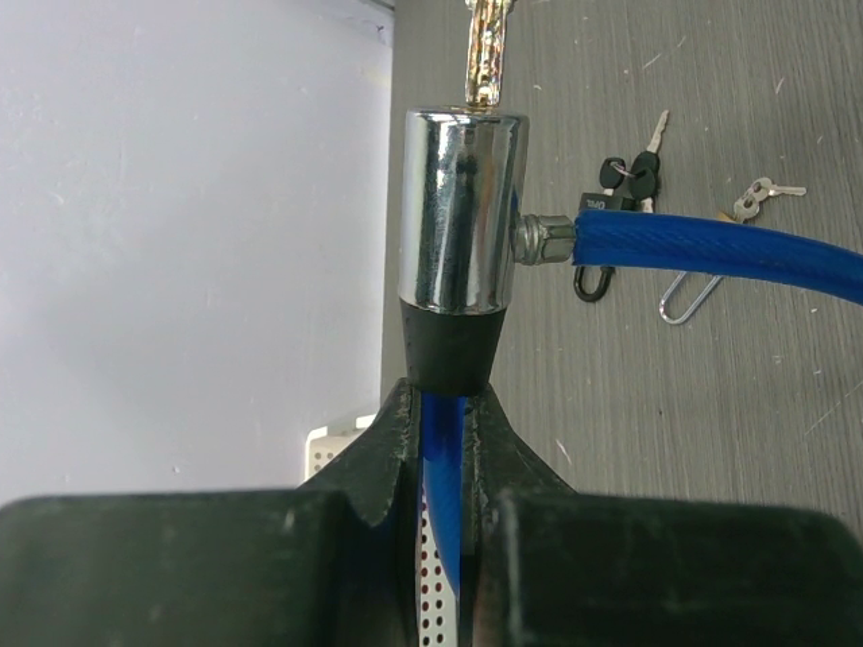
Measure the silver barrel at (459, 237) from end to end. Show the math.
Real size ≈ 3.8 cm
Endpoints: (455, 314), (468, 111)
Size in the image = √((468 − 455)² + (314 − 111)²) = 203 px
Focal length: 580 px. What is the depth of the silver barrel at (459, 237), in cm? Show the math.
Depth = focal length × real size / size in the image = 580 × 3.8 / 203 = 10.9 cm
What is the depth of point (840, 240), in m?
0.316
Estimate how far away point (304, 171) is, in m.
0.782
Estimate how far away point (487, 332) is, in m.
0.121
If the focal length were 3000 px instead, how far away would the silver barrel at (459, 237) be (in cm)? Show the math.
Depth = focal length × real size / size in the image = 3000 × 3.8 / 203 = 56.2 cm
